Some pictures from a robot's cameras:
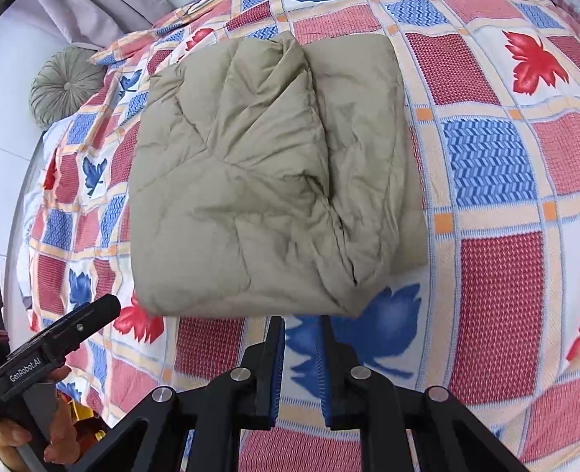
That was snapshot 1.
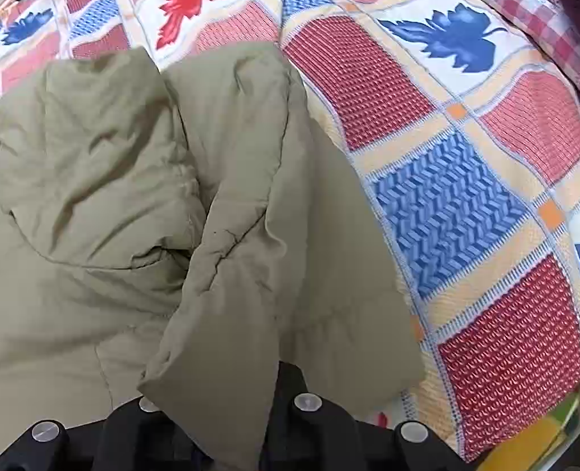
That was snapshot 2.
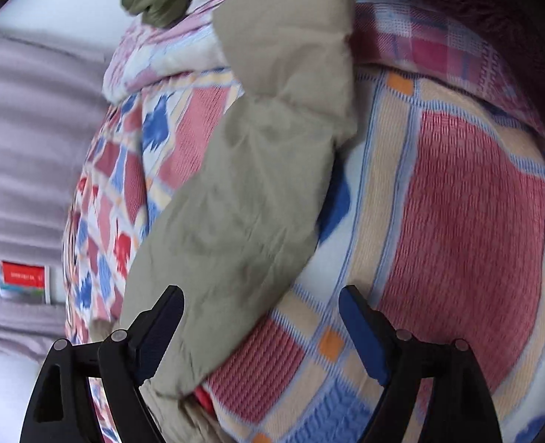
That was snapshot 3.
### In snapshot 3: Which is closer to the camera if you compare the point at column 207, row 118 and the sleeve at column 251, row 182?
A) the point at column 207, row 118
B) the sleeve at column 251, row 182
B

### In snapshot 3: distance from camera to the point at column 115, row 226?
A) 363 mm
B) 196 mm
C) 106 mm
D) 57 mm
A

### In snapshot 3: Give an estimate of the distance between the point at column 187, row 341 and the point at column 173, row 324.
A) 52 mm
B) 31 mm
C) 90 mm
C

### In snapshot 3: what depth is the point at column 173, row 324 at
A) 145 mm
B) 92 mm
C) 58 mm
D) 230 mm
B

